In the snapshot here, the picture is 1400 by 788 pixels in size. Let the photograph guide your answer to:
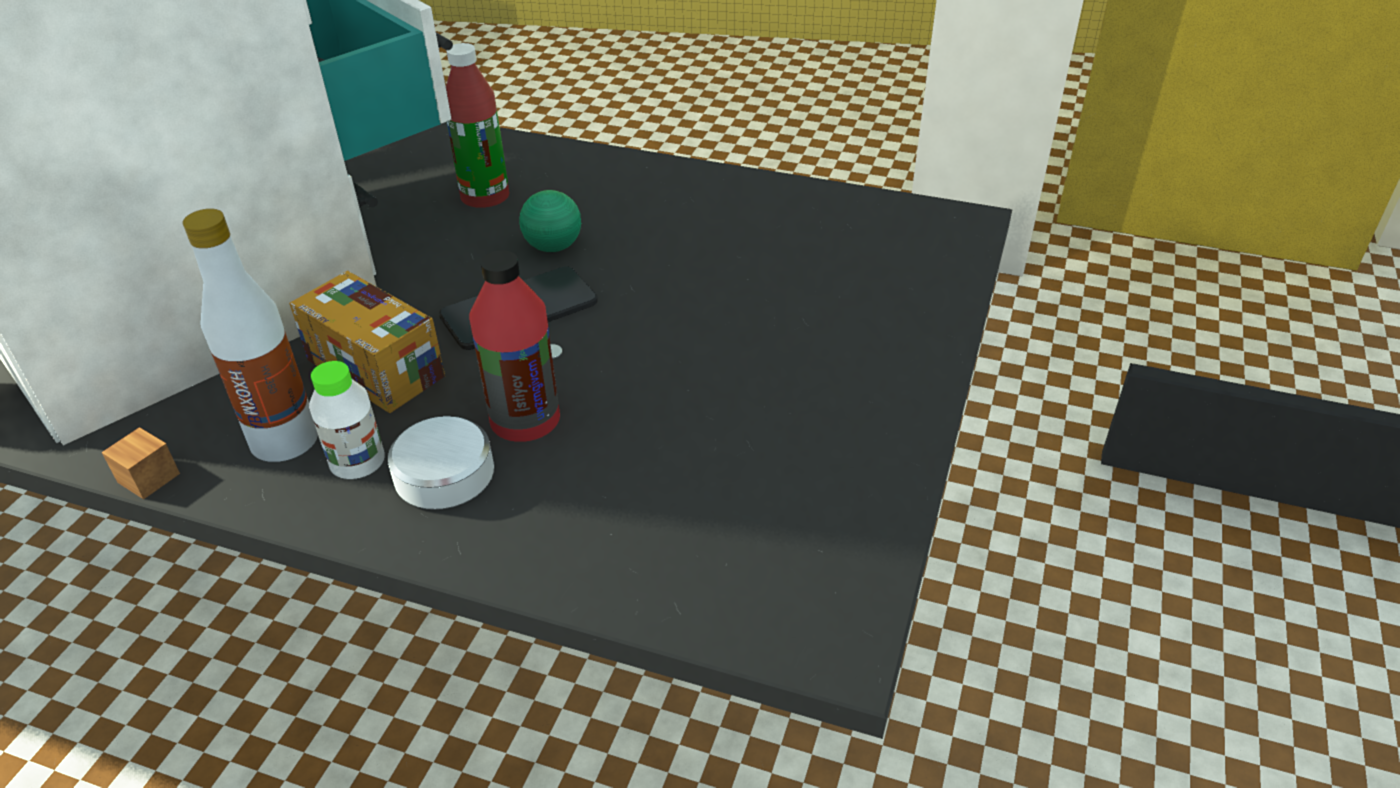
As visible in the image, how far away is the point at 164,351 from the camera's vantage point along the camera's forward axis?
1004 millimetres

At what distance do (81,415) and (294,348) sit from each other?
7.68 inches

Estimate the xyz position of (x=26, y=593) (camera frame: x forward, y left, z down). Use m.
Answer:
(1.812, 1.119, 0.331)

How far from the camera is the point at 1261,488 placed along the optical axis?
1.911 metres

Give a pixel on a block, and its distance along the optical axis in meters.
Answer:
[141, 463], 0.915 meters

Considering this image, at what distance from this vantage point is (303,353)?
1.075m

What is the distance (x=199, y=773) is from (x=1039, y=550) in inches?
53.24

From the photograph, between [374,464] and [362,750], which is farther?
[362,750]

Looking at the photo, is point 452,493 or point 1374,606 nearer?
point 452,493

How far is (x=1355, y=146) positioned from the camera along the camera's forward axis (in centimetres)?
227.1

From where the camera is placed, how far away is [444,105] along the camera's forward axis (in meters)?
1.103

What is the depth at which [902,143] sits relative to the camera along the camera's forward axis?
9.545 feet

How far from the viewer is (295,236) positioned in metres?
1.037

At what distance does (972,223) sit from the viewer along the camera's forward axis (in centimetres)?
123.3

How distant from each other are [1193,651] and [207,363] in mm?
1460

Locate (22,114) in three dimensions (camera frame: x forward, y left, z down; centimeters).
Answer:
(82.9, 51.5, -21.2)

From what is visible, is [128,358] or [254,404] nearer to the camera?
[254,404]

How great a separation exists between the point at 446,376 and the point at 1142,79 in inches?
73.48
